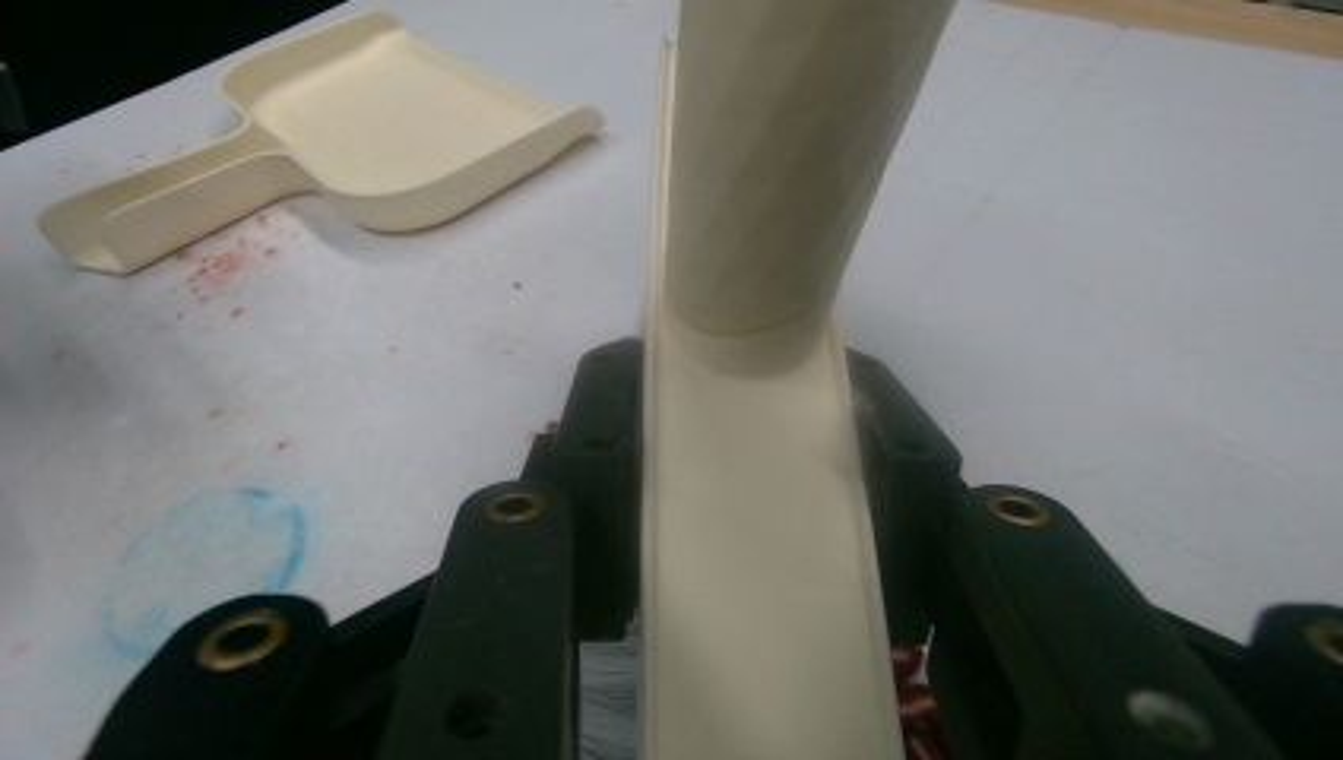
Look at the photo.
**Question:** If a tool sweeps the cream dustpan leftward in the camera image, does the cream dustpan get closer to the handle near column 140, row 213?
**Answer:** Yes.

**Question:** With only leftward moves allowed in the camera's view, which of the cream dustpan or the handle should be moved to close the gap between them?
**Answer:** The cream dustpan.

